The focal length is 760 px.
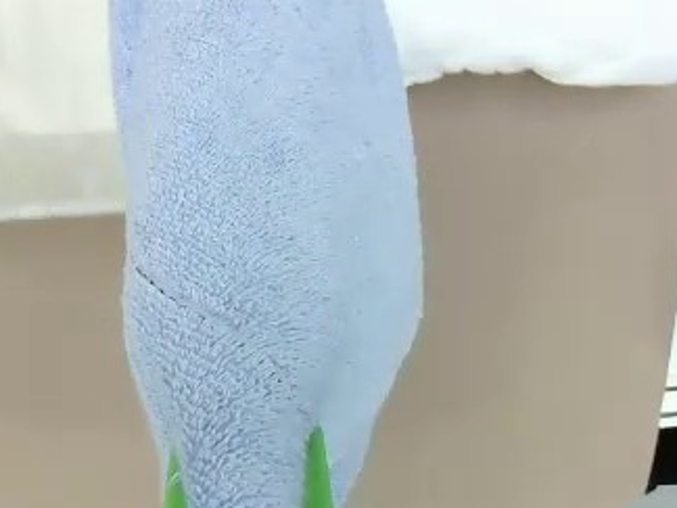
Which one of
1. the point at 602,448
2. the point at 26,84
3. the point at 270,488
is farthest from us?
the point at 602,448

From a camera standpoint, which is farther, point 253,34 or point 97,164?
point 97,164

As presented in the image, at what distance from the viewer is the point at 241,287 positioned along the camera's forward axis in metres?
0.134

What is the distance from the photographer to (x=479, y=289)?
52.2 centimetres

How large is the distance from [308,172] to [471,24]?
0.282 meters

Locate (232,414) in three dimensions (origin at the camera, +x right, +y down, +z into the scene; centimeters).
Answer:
(-1.8, 2.7, 12.6)

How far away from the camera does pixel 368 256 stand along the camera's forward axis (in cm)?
16.0

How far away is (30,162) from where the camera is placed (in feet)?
1.425

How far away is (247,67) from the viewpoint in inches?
5.72

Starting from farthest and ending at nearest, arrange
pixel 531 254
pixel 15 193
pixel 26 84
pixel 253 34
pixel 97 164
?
1. pixel 531 254
2. pixel 26 84
3. pixel 97 164
4. pixel 15 193
5. pixel 253 34

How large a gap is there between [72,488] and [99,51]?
1.117 ft

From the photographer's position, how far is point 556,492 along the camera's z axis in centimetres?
57.7

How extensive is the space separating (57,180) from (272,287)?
0.303 m

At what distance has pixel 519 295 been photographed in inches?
20.65

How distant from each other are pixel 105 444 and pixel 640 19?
0.472 meters

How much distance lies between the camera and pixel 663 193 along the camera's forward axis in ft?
1.663

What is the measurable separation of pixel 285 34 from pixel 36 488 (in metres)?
0.526

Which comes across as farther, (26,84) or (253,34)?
(26,84)

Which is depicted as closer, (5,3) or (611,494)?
(5,3)

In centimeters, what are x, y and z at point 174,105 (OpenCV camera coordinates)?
(-3.1, -2.9, 14.3)

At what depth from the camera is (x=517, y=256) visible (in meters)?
0.516

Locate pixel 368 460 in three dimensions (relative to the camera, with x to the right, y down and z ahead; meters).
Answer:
(0.025, 0.156, 0.560)

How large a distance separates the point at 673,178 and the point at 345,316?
0.432 m
